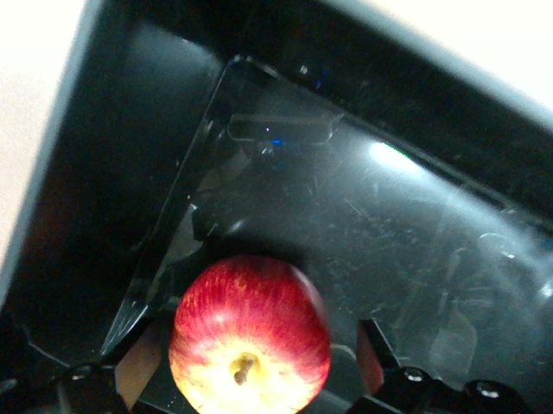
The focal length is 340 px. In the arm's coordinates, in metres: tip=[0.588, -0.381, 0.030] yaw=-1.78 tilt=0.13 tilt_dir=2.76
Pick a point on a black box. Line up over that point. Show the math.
Black box: at (389, 216)
Going straight down, the gripper lands at: (258, 337)
Offset right in the image ≈ 0.071 m
Offset up in the image ≈ 0.053 m
Image right, in the arm's axes = (cos(yaw), sin(yaw)) = (cos(-1.78), sin(-1.78)) = (-0.208, -0.978)
Image up, in the arm's axes = (-sin(yaw), cos(yaw)) = (0.978, -0.208)
Move = offset right · image right + offset up · image up = 0.071 · (-0.208, -0.978) + 0.053 · (0.978, -0.208) = (0.037, -0.080) m
Goal = tip + move = (0.588, -0.381) + (0.037, -0.080) = (0.625, -0.461) m
Distance to move = √(0.037² + (-0.080)²) = 0.088 m
Lined up already (within 0.02 m)? 0.088 ≥ 0.02, so no
